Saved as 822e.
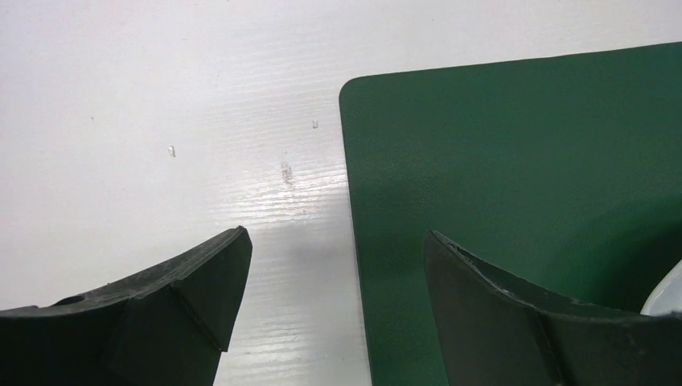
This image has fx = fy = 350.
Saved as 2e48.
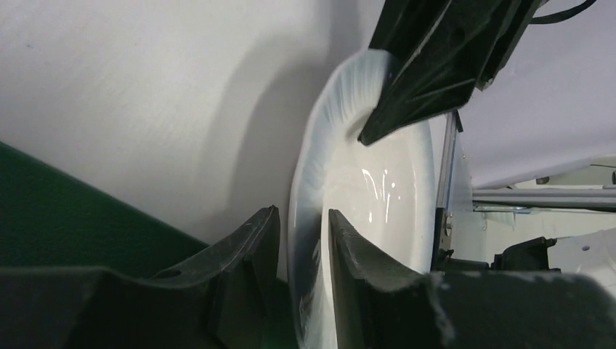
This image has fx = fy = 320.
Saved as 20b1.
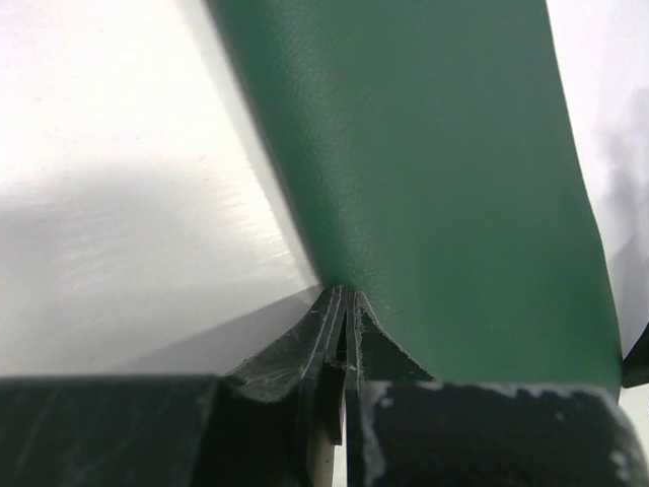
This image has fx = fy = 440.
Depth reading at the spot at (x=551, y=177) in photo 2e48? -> The distance from the camera to the spot at (x=551, y=177) in photo 2e48 is 71.0 cm.
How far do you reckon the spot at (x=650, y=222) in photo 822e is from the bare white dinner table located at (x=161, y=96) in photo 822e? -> The estimated distance from the bare white dinner table located at (x=161, y=96) in photo 822e to the spot at (x=650, y=222) in photo 822e is 32.0 cm.
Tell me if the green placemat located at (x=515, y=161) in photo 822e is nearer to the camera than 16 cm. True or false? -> false
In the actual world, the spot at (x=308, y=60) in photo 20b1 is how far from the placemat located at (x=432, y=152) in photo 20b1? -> The spot at (x=308, y=60) in photo 20b1 and the placemat located at (x=432, y=152) in photo 20b1 sit about 6.9 cm from each other.
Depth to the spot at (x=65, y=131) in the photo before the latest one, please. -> The camera is separated from the spot at (x=65, y=131) in the photo before the latest one by 9.4 cm.
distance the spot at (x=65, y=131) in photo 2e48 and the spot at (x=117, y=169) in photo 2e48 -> A string stretched from the spot at (x=65, y=131) in photo 2e48 to the spot at (x=117, y=169) in photo 2e48 would measure 1.8 cm.
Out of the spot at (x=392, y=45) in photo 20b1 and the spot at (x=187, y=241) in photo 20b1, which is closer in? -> Measured from the camera, the closer of the spot at (x=392, y=45) in photo 20b1 and the spot at (x=187, y=241) in photo 20b1 is the spot at (x=187, y=241) in photo 20b1.
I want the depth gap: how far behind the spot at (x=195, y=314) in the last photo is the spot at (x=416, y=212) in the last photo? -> Compared with the spot at (x=195, y=314) in the last photo, the spot at (x=416, y=212) in the last photo is farther from the lens by 5.2 cm.
